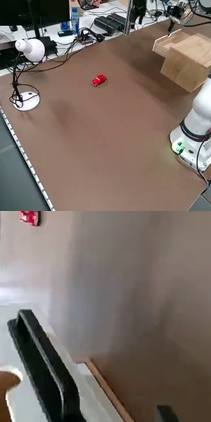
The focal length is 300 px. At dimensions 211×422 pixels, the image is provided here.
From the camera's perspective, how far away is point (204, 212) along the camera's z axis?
298 millimetres

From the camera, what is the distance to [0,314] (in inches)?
15.61

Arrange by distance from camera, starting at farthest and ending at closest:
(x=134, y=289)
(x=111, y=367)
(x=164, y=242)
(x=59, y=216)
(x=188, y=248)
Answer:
(x=59, y=216), (x=111, y=367), (x=134, y=289), (x=164, y=242), (x=188, y=248)

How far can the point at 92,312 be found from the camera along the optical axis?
0.54 m

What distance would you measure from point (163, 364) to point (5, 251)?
1.07m

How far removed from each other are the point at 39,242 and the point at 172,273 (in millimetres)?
533

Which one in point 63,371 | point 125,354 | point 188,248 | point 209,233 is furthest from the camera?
point 125,354

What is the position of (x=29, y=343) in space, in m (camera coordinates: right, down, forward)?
(-0.081, 0.029, 0.319)

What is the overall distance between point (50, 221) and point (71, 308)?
229 millimetres

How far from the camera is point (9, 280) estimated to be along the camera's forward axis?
1.19 meters

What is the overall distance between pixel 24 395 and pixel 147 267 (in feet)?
0.71

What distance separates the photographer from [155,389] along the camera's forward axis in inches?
15.48

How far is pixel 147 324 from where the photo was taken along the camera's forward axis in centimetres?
39.6

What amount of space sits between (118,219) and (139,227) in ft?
0.18

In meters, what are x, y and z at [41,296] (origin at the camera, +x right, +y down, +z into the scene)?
(-0.175, -0.053, 0.811)

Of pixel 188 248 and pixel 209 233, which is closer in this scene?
pixel 209 233

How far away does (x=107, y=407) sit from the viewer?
0.46 meters

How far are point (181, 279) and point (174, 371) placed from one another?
0.11 m

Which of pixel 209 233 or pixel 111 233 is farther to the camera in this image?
pixel 111 233

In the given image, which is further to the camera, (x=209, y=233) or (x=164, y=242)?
(x=164, y=242)

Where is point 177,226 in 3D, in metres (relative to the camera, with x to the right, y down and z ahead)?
(0.078, -0.100, 0.333)

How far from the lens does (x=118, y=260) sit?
1.468 feet

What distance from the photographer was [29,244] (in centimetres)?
89.2
